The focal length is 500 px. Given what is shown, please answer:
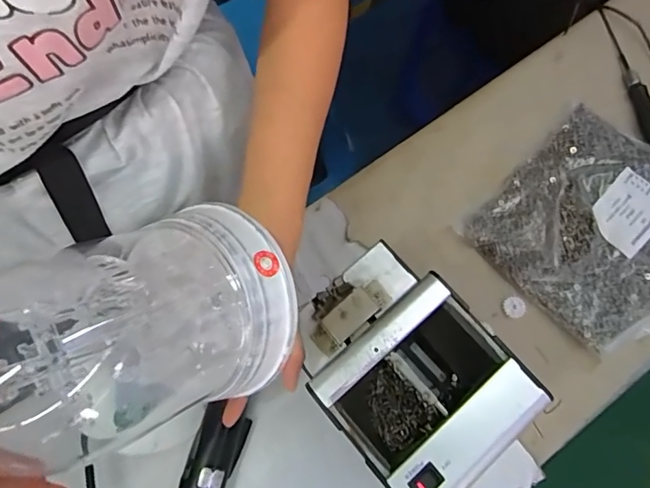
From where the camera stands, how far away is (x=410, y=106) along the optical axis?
989mm

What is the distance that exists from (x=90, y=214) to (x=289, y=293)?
6.04 inches

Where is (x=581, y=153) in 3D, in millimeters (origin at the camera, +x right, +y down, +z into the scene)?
(265, -93, 491)

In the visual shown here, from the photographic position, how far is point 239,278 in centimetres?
34.1

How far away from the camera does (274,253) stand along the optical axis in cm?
36.3

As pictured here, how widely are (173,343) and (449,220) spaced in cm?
29.0

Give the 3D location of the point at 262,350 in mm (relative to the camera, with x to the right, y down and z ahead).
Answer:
(-43, 74, 354)

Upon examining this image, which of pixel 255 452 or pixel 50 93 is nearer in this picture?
pixel 50 93

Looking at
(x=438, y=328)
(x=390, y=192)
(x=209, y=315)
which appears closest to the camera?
(x=209, y=315)

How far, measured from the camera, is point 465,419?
33.8 cm

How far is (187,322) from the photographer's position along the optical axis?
0.360m

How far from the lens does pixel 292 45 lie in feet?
1.119

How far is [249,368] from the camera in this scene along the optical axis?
35.2cm

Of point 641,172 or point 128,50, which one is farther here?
point 641,172

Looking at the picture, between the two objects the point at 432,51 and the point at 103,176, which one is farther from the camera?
the point at 432,51

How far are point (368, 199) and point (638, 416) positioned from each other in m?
0.366

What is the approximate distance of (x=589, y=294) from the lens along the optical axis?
1.497 feet

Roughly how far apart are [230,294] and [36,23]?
188 mm

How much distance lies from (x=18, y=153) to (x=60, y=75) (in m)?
0.063

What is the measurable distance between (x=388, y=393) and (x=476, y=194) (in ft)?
0.742

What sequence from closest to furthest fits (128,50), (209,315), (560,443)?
(128,50), (209,315), (560,443)

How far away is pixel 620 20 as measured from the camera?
21.73 inches

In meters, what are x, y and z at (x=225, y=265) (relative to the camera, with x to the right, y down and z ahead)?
(-0.067, 0.014, 0.342)
